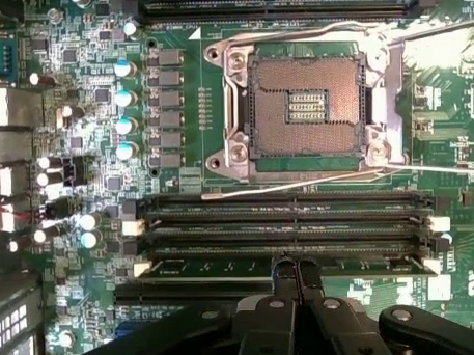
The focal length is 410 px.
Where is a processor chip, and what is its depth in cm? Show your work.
Location: (306, 107)
Endpoints: (249, 107), (364, 106)
Size in pixels = sqrt((364 - 249)^2 + (107 - 106)^2) = 115 px
Actual size ≈ 5.8 cm
Distance from the camera = focal length * actual size / size in pixels = 410 * 5.8 / 115 = 20.7 cm
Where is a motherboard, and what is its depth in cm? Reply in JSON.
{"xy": [327, 96], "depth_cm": 20.6}
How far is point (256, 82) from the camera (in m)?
0.206
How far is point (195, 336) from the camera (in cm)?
9.1
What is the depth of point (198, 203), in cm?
20.8
